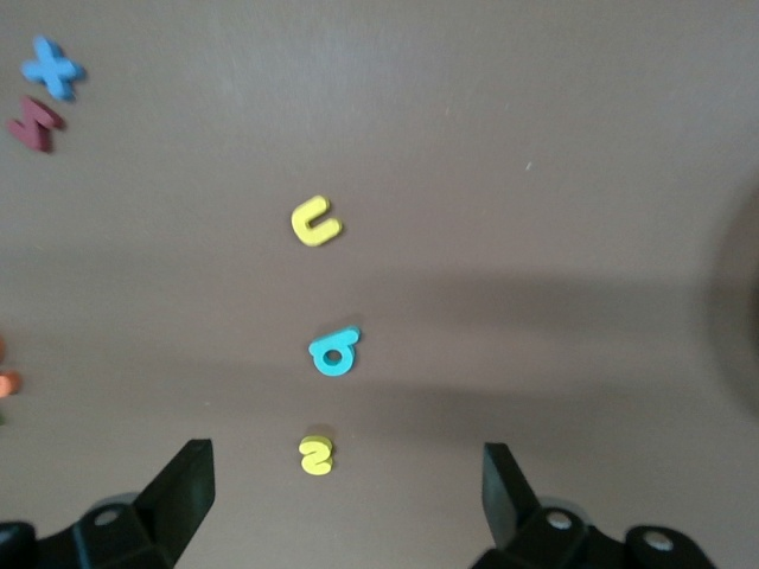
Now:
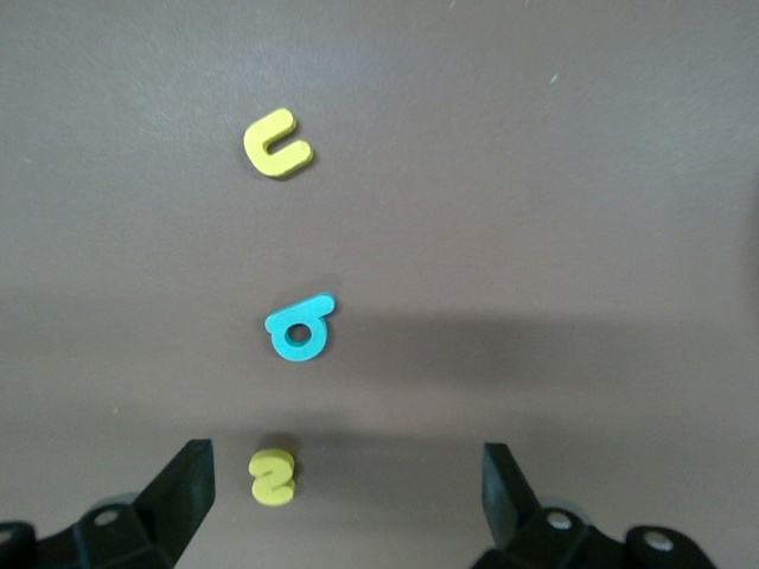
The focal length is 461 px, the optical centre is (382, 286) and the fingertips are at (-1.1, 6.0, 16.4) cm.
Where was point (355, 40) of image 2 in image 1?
[372, 141]
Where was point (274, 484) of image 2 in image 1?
[317, 460]
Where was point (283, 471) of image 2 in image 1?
[323, 452]
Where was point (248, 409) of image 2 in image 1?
[298, 407]
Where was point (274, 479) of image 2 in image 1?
[317, 457]
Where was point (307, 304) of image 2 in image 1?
[339, 335]
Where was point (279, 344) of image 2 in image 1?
[319, 363]
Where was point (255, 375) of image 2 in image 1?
[302, 383]
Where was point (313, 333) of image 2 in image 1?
[343, 356]
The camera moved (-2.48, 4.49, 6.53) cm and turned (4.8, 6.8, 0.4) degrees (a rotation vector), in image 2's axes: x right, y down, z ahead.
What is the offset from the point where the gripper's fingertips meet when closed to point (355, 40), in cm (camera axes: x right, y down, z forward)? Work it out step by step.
Same point in image 1: (372, 141)
Lens distortion: small
Without the rotation = (372, 141) rotated by (-4.8, -6.8, -0.4) degrees = (317, 182)
Parallax in y = 182 - 40 = 142 px
Pixels from centre = 182 - 286 = -104 px
Depth = (focal length * move down - pixels from centre * move ahead) / parallax = (461 * 4.49 - (-104) * 6.53) / 142 = (2069.89 - (-679.12)) / 142 = 2749.01 / 142 = 19.4 cm
Right of the camera = (x - centre x) * depth / focal length = (355 - 382) * 19.4 / 461 = -1.1 cm
Down from the camera = (y - centre y) * depth / focal length = (40 - 286) * 19.4 / 461 = -10.4 cm
Offset = (right, down, depth) - fingertips = (-1.1, -10.4, 19.4) - (-1.1, 6.0, 16.4) = (0.0, -16.4, 3.0) cm
Between the fingers? no
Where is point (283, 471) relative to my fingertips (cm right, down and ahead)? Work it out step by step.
Same point in image 1: (323, 452)
Lens distortion: small
Without the rotation = (323, 452) rotated by (-4.8, -6.8, -0.4) degrees = (264, 502)
Parallax in y = 502 - 471 = 31 px
Pixels from centre = 502 - 286 = 216 px
Depth = (focal length * move down - pixels from centre * move ahead) / parallax = (461 * 4.49 - 216 * 6.53) / 31 = (2069.89 - 1410.48) / 31 = 659.41 / 31 = 21.3 cm
Right of the camera = (x - centre x) * depth / focal length = (283 - 382) * 21.3 / 461 = -4.6 cm
Down from the camera = (y - centre y) * depth / focal length = (471 - 286) * 21.3 / 461 = 8.5 cm
Offset = (right, down, depth) - fingertips = (-4.6, 8.5, 21.3) - (-1.1, 6.0, 16.4) = (-3.5, 2.5, 4.9) cm
Between the fingers? no
